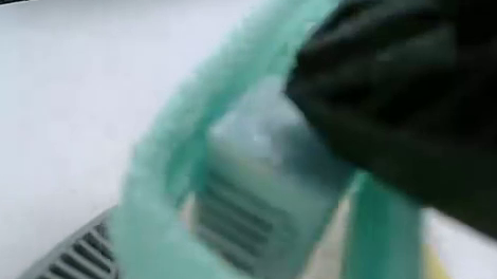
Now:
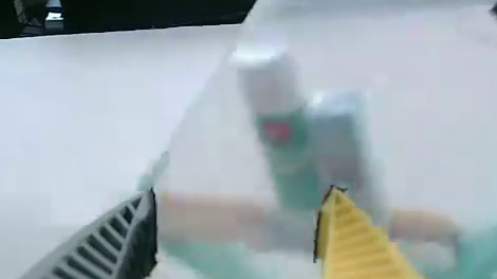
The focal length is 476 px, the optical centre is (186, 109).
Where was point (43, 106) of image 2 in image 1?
[1, 82]
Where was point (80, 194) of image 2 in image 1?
[45, 175]
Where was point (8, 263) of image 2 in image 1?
out of view
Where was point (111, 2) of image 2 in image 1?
out of view
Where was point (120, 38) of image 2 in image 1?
[82, 3]
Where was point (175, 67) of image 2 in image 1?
[144, 30]
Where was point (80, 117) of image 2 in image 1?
[43, 91]
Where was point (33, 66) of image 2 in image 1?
out of view
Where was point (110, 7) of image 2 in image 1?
out of view
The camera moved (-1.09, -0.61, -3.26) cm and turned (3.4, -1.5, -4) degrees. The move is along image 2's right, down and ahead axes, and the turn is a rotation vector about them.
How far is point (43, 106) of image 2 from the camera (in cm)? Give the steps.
In image 1: (1, 82)
Lens distortion: small
Without the rotation = (1, 82) rotated by (-3.4, 1.5, 4) degrees = (17, 98)
Disparity in x = 17 - 43 = -26 px
Pixels from centre = 17 - 186 = -169 px
Depth = (focal length · move right - pixels from centre · move ahead) / disparity = (476 · (-1.09) - (-169) · (-3.26)) / (-26) = (-518.84 - 550.94) / (-26) = -1069.78 / (-26) = 41.1 cm
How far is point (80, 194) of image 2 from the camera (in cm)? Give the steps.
In image 1: (45, 175)
Lens distortion: small
Without the rotation = (45, 175) rotated by (-3.4, 1.5, 4) degrees = (52, 194)
Disparity in x = 52 - 80 = -28 px
Pixels from centre = 52 - 186 = -134 px
Depth = (focal length · move right - pixels from centre · move ahead) / disparity = (476 · (-1.09) - (-134) · (-3.26)) / (-28) = (-518.84 - 436.84) / (-28) = -955.68 / (-28) = 34.1 cm
